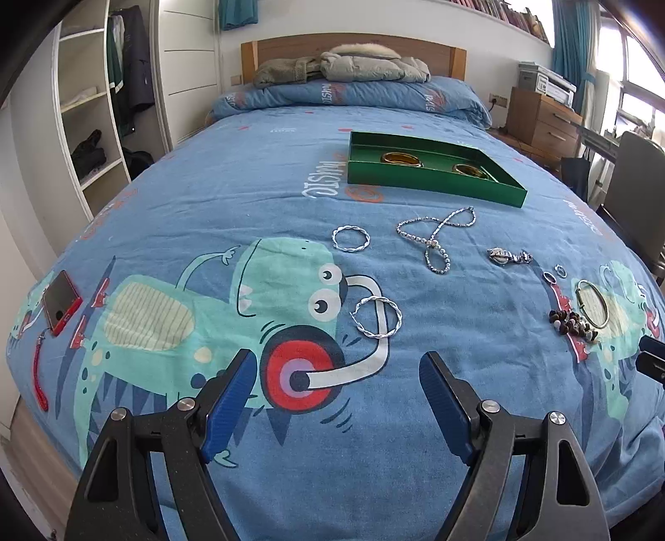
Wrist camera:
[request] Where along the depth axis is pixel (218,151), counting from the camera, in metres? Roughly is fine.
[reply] 0.55
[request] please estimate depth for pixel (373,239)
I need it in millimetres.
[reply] 266
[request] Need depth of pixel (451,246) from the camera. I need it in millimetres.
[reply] 258
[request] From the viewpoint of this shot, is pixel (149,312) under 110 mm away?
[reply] No
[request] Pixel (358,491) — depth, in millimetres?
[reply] 118
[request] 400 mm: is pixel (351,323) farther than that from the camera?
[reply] No
